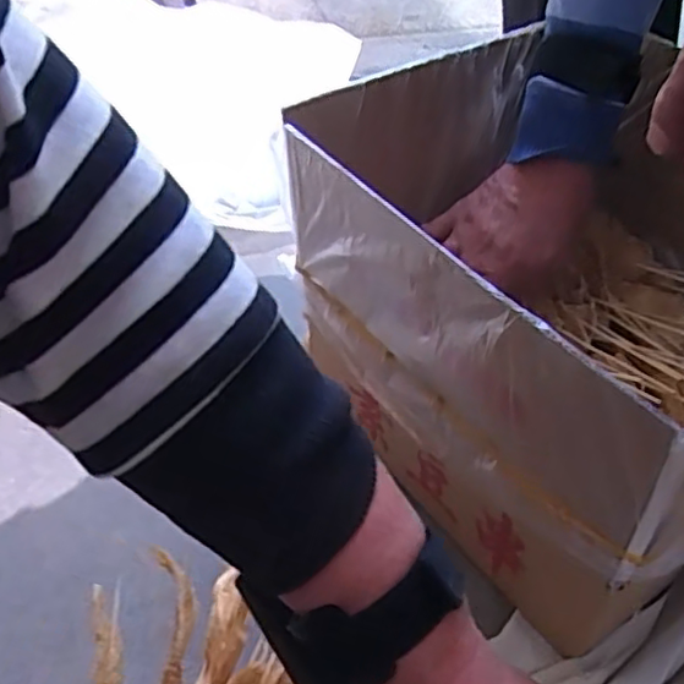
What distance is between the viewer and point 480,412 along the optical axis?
39.1cm

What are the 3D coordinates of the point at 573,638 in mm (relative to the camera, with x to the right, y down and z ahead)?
(143, 183, 430)

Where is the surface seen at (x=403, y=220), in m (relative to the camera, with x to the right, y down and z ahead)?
(0.032, -0.060, 0.384)

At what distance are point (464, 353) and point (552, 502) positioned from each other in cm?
9.0

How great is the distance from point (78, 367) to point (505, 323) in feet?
0.622

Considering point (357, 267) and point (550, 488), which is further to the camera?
point (357, 267)

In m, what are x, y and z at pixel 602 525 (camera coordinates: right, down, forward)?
(0.127, 0.089, 0.343)

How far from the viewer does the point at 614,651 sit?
427mm

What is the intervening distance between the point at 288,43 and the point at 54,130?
2.842 feet

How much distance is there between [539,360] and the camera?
333 millimetres

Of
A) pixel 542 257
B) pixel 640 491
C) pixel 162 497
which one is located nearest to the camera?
pixel 162 497

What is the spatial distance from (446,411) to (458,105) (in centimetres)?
24.9

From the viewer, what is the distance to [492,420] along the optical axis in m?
0.386

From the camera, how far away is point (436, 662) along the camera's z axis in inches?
9.53

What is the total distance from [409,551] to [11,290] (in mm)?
143

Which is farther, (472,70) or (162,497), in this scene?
(472,70)

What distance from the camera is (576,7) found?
1.608ft

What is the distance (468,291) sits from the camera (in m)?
0.355

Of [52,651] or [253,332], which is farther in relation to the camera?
[52,651]

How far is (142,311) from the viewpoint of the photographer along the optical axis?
0.222 metres

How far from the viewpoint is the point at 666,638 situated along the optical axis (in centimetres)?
42.7

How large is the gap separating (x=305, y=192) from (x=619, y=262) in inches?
10.72

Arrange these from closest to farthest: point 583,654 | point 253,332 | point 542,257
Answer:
point 253,332 < point 583,654 < point 542,257
